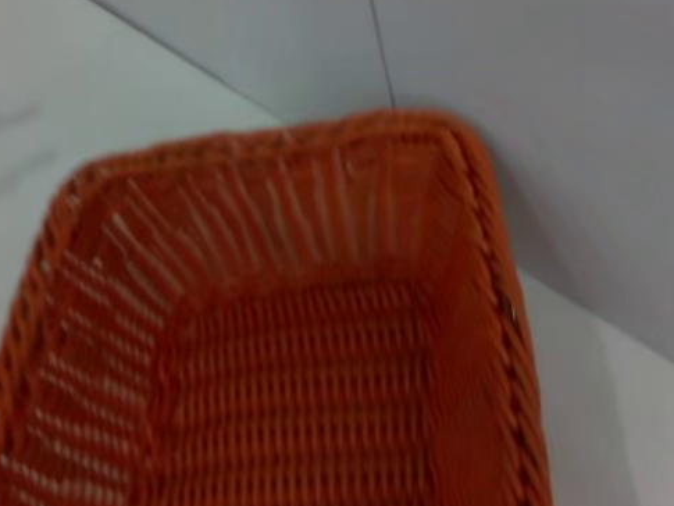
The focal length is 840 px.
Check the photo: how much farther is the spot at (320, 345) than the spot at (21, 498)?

8.3 cm

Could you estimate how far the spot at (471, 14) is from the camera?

32.4 cm

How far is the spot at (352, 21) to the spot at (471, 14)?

8.5 cm

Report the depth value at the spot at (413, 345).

41.2 cm

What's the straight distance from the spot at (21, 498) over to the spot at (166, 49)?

38.9 cm

